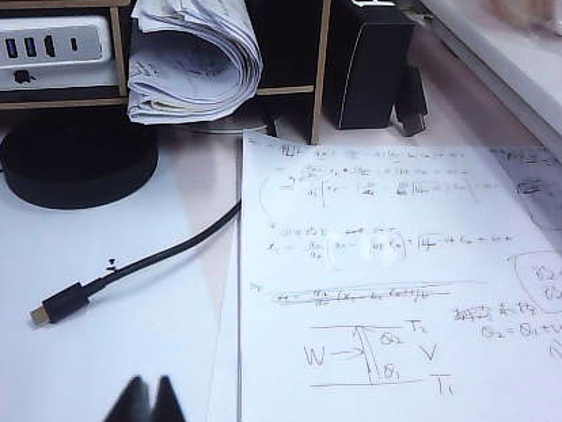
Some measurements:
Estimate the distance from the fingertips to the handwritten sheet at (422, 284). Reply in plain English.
From the end effector fingertips to the handwritten sheet at (422, 284) it is 9.6 inches.
